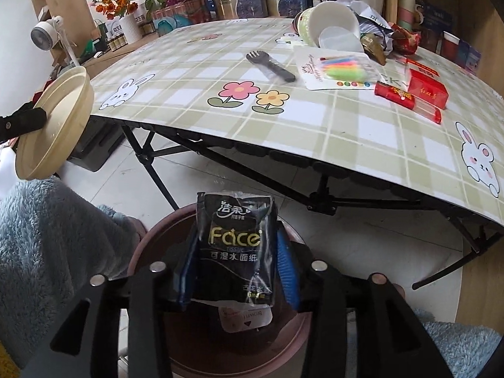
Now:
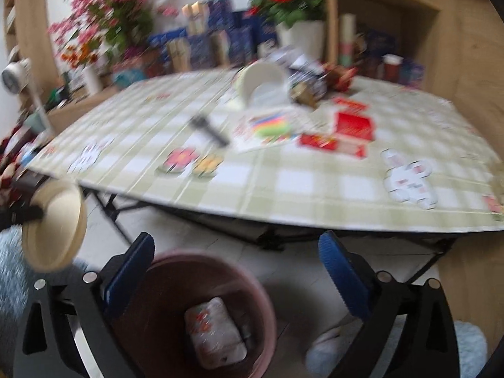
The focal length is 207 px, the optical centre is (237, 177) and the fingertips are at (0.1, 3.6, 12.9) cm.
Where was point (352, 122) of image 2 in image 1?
[425, 84]
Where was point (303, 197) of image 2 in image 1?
[388, 152]
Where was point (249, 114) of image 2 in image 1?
[317, 54]
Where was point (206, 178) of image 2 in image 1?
[272, 114]
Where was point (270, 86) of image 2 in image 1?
[340, 29]
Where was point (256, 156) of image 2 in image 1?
[330, 97]
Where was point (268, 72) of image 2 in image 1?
[338, 13]
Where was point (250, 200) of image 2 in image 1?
[329, 144]
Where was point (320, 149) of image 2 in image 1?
[398, 103]
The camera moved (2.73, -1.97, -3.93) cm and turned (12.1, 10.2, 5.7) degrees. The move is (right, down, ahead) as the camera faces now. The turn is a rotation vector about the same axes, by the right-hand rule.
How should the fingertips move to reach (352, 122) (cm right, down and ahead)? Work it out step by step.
Match in image 1: (425, 84)
Lens distortion: too large to triangulate
Depth by eye ~ 23.8 cm
Right of the camera ~ 15.2 cm
Down from the camera ~ -7.2 cm
Offset = (right, down, depth) - fingertips = (15.2, -7.2, 23.8) - (0.1, 3.6, 12.9) = (15.1, -10.8, 10.9) cm
Would the fingertips close on that exact spot? no
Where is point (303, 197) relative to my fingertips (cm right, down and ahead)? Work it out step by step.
Match in image 1: (388, 152)
Lens distortion: too large to triangulate
Depth by eye ~ 18.2 cm
Right of the camera ~ 6.0 cm
Down from the camera ~ 1.9 cm
Offset = (right, down, depth) - fingertips = (6.0, 1.9, 18.2) - (0.1, 3.6, 12.9) = (5.9, -1.7, 5.3) cm
Would the fingertips close on that exact spot? no
